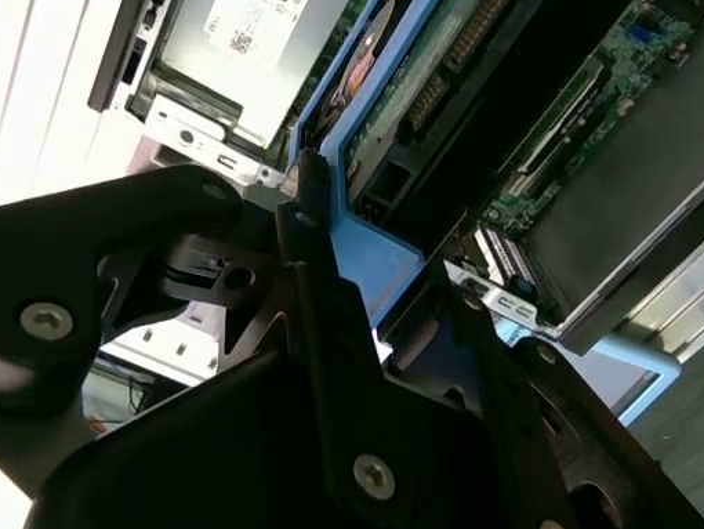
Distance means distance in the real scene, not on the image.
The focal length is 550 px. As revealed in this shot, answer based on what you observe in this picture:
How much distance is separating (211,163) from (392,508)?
278 mm

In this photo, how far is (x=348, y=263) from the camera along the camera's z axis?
13.2cm

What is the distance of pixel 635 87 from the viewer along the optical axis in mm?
449

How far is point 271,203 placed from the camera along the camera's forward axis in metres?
0.124

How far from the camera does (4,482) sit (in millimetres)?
60

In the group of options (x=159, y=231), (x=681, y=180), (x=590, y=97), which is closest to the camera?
(x=159, y=231)

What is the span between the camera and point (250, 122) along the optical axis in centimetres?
31.5

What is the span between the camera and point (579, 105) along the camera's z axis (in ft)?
1.264

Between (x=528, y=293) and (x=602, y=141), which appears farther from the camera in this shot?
(x=602, y=141)

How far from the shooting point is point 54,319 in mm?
67

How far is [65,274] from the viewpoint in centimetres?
7.3

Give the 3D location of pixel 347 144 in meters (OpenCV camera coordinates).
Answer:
(-0.001, -0.035, 0.157)

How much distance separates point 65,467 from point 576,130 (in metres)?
0.480

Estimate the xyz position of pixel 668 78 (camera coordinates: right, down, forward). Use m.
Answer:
(0.246, -0.145, 0.432)

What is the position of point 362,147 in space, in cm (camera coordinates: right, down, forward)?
(0.3, -3.2, 14.8)

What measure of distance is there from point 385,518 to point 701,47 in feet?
1.550

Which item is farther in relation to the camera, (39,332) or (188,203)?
(188,203)

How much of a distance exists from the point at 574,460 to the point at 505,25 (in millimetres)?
90

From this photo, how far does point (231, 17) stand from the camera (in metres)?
0.284

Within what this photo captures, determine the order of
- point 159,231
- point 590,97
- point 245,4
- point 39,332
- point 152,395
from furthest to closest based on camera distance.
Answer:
point 152,395 > point 590,97 > point 245,4 > point 159,231 > point 39,332

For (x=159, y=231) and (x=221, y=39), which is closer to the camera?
(x=159, y=231)

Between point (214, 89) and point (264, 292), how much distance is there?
0.229 metres
